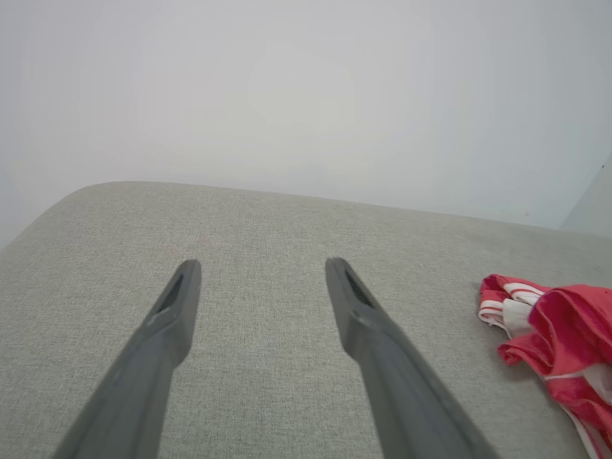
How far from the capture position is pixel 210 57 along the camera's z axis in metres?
0.494

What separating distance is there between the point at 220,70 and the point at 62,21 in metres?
0.251

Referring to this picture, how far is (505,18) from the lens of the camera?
53.6cm

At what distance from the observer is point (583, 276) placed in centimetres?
40.5

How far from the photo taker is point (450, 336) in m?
0.281

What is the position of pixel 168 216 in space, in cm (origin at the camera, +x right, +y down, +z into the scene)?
(-17.3, -1.7, 37.5)

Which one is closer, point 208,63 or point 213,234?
point 213,234

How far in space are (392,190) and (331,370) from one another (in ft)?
1.713

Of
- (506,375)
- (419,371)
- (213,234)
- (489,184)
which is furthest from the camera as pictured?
(489,184)

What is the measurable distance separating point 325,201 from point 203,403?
337 millimetres

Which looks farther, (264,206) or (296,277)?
(264,206)

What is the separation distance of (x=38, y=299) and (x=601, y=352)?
1.417ft

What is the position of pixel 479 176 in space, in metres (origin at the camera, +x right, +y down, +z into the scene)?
(0.367, -0.113, 0.708)

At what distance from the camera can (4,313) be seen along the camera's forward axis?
223 mm

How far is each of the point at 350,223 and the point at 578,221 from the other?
70.8 cm

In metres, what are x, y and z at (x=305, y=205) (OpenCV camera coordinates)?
(-0.002, -0.035, 0.453)

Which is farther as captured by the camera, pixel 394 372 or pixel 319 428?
pixel 319 428

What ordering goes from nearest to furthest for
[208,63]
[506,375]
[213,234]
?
[506,375]
[213,234]
[208,63]

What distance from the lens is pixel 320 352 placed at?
0.244 meters

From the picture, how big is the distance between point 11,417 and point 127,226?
219 mm

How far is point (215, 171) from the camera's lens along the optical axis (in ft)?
1.994

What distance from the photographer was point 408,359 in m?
0.067

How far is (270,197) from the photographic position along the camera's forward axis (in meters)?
0.463
